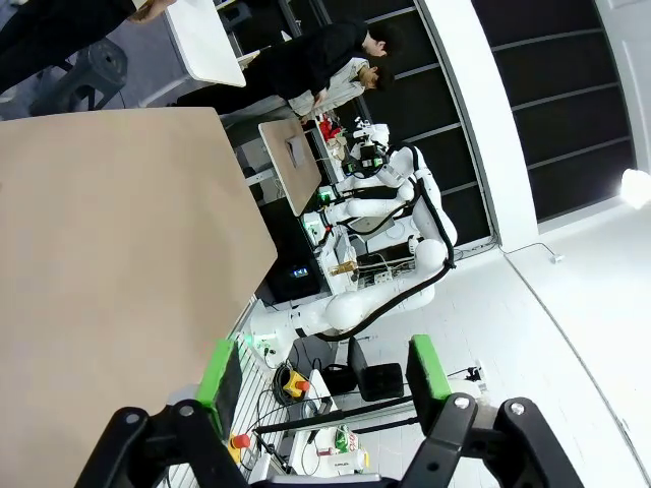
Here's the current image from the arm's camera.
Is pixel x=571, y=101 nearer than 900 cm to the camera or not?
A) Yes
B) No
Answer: A
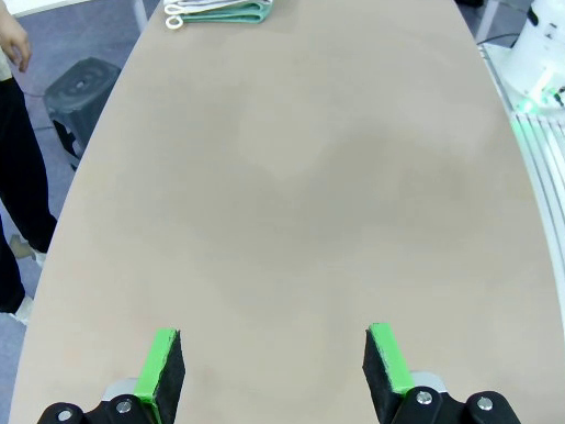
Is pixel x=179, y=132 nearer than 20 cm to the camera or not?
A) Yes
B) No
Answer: B
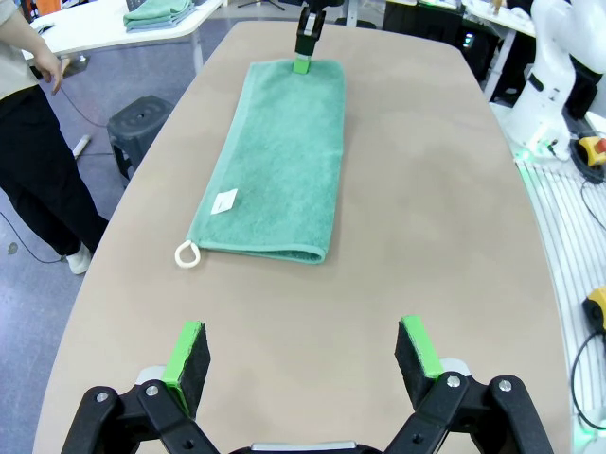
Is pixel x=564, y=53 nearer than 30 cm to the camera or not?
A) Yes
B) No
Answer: B
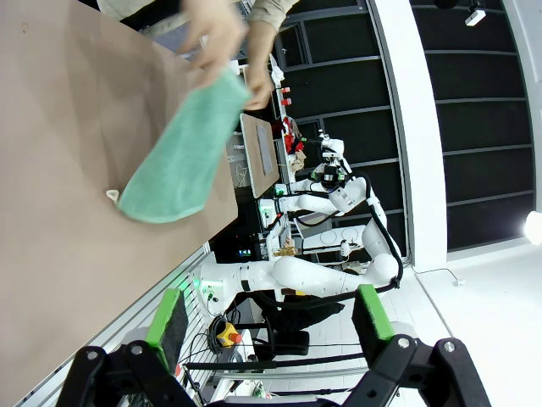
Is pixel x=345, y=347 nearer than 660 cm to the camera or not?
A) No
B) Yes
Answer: B
